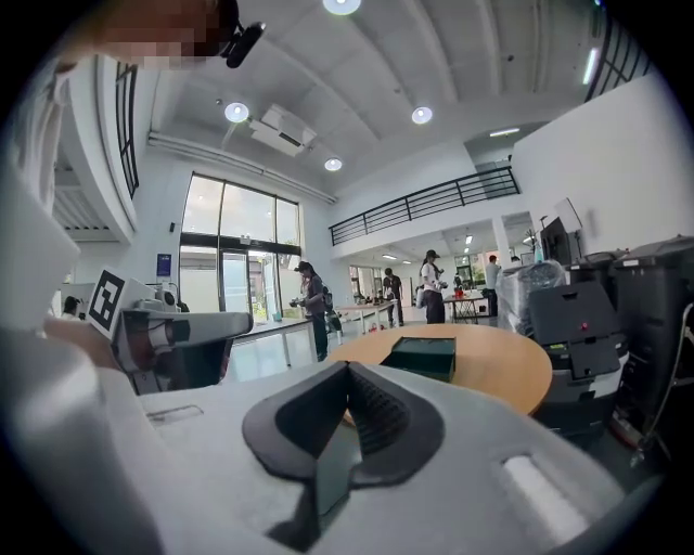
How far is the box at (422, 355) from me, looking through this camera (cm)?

54.7

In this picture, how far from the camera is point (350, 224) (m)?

5.656

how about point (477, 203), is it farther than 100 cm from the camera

yes

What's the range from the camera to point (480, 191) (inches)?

129.7

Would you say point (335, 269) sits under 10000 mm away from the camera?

yes

